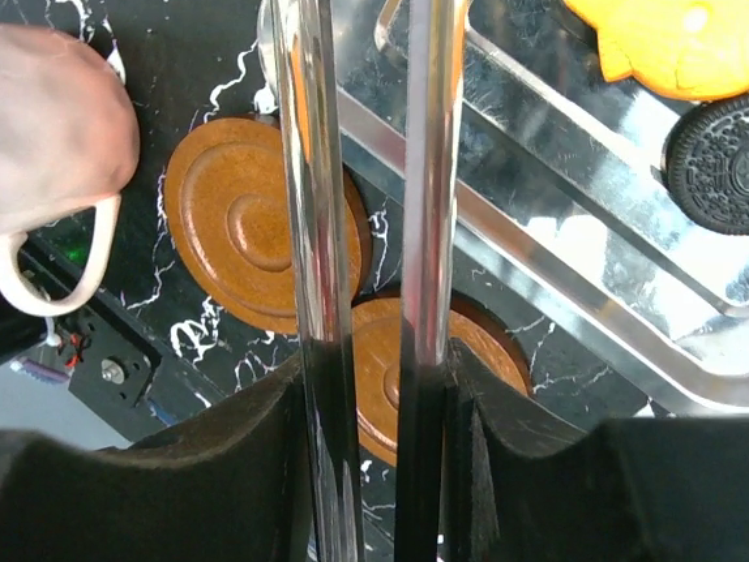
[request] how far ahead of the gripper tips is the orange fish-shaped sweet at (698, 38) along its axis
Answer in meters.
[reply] 0.063 meters
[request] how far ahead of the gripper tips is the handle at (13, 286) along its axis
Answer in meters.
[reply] 0.060 meters
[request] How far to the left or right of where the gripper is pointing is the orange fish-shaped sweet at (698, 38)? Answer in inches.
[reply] right 3.6 inches
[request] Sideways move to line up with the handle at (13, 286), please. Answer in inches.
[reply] left 6.4 inches
